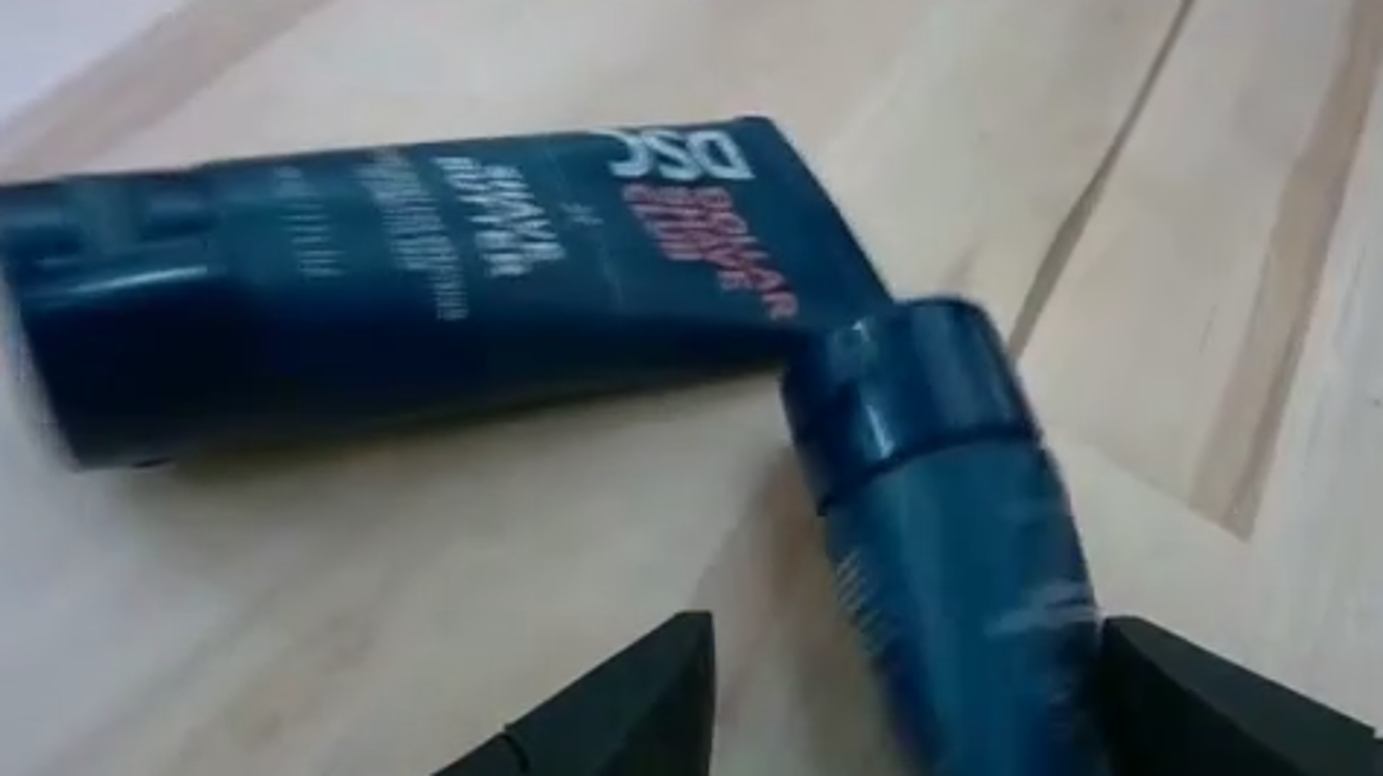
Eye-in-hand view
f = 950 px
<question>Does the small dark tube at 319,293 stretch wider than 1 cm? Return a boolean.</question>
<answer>True</answer>
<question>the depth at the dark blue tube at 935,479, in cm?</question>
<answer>Depth: 10.1 cm.</answer>
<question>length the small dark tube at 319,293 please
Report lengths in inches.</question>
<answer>around 3.9 in</answer>
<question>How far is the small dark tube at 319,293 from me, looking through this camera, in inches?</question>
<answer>Its depth is about 3.7 in.</answer>
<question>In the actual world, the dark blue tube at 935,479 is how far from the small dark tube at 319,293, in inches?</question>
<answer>Close to 2.6 in.</answer>
